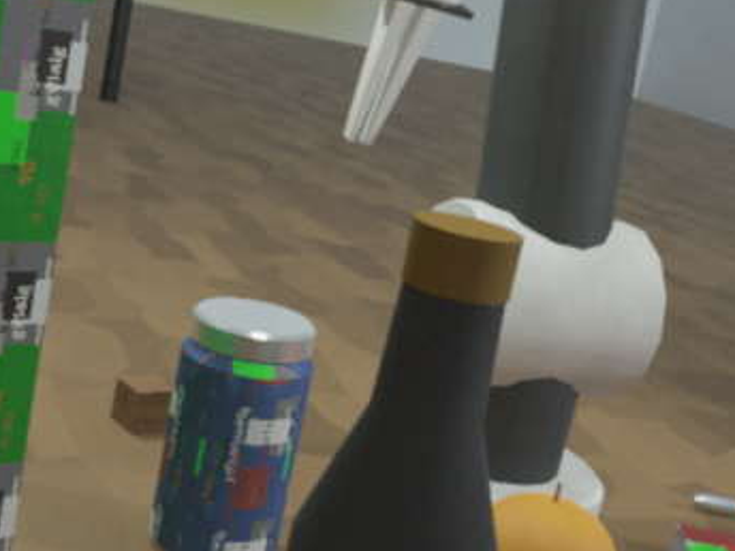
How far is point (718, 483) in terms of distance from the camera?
2.919 feet

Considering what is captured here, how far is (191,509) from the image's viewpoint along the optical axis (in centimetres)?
60.8

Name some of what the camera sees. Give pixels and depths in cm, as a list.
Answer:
- cube [142,404]: 76.1 cm

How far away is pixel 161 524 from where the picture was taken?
2.033 feet

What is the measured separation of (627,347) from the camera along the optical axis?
697mm
